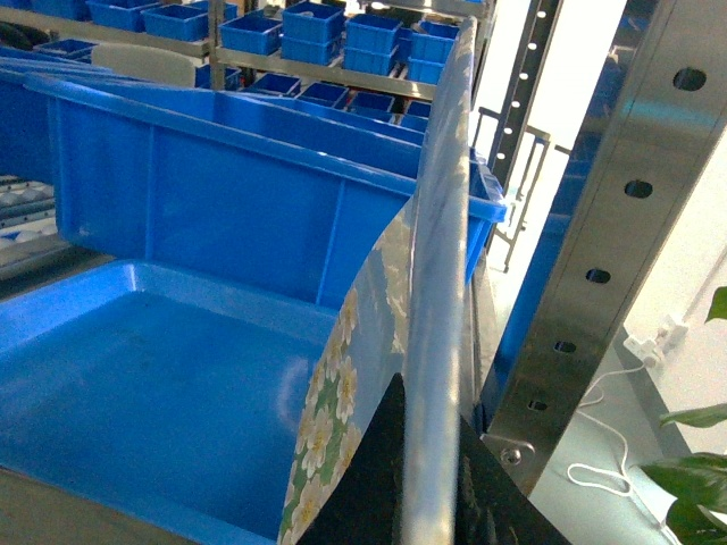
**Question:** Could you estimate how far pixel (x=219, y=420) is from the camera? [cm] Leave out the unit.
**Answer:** 33.6

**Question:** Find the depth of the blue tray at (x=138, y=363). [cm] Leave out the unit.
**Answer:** 36.9

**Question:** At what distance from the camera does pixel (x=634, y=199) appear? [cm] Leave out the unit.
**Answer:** 22.5

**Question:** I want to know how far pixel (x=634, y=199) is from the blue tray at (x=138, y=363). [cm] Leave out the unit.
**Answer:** 36.6

